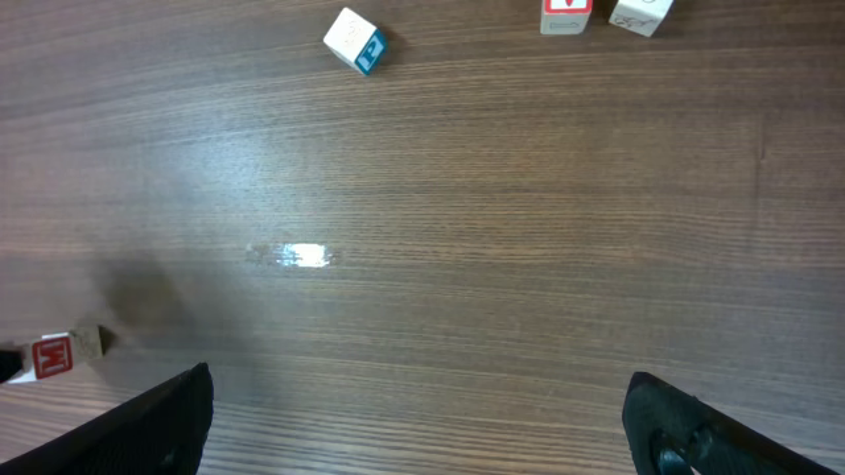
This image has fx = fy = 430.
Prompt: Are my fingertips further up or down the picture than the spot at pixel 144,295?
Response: down

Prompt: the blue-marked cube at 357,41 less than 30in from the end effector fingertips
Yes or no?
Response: yes

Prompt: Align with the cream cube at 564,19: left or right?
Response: right

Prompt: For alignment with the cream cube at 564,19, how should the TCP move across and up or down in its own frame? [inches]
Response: right by 3.9in, up by 3.4in

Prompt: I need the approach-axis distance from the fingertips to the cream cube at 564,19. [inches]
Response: approximately 10.0in

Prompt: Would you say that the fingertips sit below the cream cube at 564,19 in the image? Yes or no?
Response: yes

